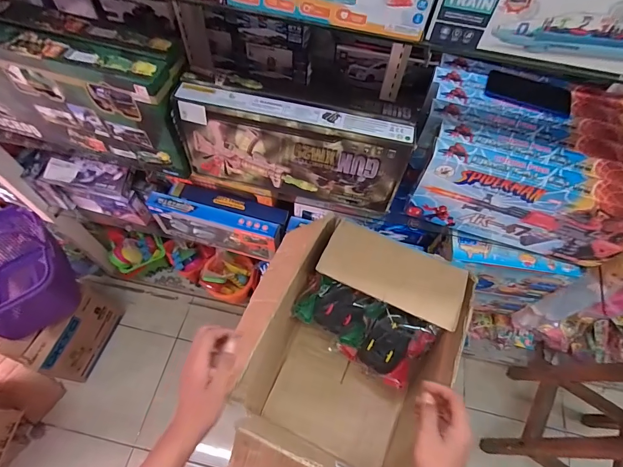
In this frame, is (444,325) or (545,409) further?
(545,409)

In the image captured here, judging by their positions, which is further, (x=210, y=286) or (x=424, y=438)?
(x=210, y=286)

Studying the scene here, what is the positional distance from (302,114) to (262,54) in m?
0.34

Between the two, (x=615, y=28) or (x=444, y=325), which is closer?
(x=615, y=28)

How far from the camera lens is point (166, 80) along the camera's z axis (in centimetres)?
62.4

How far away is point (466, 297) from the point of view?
651mm

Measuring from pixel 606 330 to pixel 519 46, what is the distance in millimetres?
1353

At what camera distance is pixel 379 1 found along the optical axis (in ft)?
1.35

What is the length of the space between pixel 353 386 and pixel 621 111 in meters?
0.78

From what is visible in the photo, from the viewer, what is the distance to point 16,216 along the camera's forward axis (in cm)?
124.9

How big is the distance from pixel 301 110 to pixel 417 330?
0.50 m

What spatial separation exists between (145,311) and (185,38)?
3.482 ft

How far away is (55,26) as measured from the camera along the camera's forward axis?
632mm

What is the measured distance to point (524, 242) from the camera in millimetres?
746

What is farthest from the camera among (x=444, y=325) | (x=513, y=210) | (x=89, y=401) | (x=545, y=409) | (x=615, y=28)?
(x=89, y=401)

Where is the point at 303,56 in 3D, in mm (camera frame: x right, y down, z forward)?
(-20, -426, 868)

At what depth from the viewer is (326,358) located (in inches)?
32.58

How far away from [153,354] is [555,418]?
1.58 metres

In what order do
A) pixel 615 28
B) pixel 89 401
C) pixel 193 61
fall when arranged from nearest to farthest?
pixel 615 28, pixel 193 61, pixel 89 401

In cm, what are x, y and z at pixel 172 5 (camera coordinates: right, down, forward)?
(-30.6, -50.1, 79.5)

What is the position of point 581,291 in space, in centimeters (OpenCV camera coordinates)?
(82.4, 17.6, 109.2)

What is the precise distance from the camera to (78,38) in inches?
24.20

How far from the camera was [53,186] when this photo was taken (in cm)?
99.1
